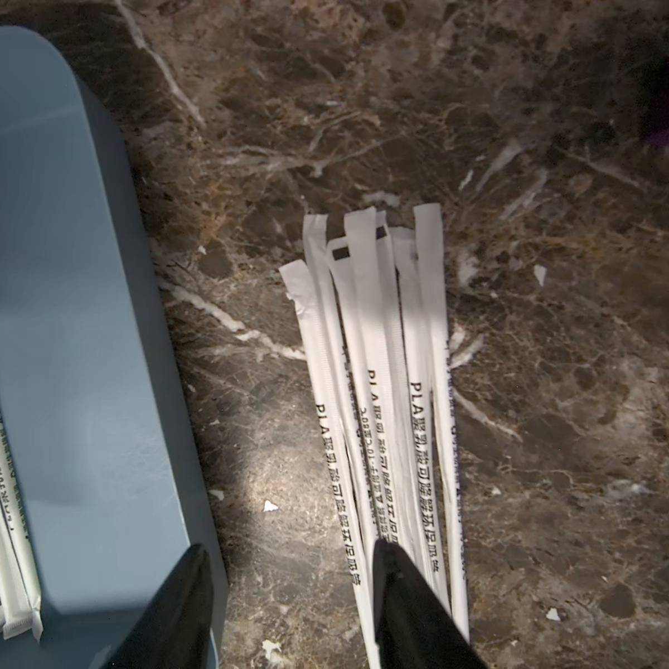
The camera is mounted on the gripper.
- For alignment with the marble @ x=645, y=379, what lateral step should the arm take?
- 15.5 centimetres right, roughly.
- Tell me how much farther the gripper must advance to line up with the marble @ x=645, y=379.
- 7.9 centimetres more.
